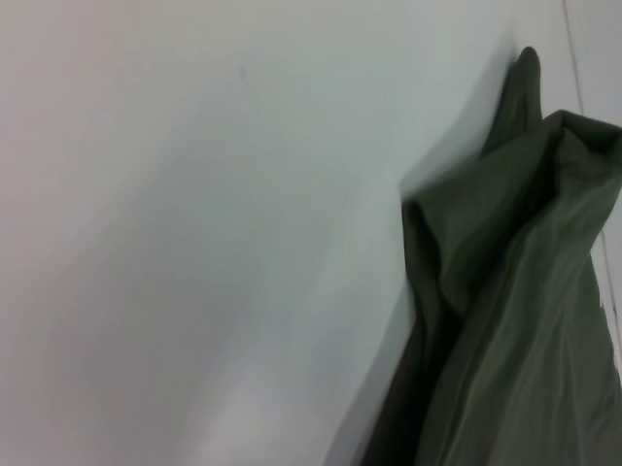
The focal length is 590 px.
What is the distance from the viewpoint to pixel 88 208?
0.363ft

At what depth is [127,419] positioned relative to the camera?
121mm

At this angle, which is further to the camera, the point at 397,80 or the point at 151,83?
the point at 397,80

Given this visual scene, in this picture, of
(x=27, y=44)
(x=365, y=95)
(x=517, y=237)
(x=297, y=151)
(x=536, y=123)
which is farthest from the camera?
(x=536, y=123)

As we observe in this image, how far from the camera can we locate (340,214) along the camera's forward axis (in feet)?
0.588

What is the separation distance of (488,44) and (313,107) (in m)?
0.136

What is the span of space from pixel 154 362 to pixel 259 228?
0.043 metres

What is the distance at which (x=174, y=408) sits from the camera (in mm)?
131

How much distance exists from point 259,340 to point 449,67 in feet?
0.463

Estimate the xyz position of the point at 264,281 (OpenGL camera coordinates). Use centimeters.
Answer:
(-1.0, -1.2, -15.3)

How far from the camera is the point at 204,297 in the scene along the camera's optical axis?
0.136 metres

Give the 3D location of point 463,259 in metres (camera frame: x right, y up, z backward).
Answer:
(0.061, -0.009, -0.228)

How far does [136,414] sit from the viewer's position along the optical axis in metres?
0.123

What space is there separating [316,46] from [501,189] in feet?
0.361

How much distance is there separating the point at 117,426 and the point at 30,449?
0.018m

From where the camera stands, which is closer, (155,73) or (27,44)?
(27,44)

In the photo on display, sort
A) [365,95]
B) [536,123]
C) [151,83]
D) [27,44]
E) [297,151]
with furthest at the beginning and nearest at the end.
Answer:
[536,123], [365,95], [297,151], [151,83], [27,44]

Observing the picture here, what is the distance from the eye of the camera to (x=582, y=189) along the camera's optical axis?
0.803 ft

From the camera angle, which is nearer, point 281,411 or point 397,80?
point 281,411

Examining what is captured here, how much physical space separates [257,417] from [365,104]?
99 mm

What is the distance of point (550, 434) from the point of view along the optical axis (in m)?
0.304

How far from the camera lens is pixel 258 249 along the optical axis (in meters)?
0.150

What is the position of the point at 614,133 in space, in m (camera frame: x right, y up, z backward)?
(0.139, 0.046, -0.268)
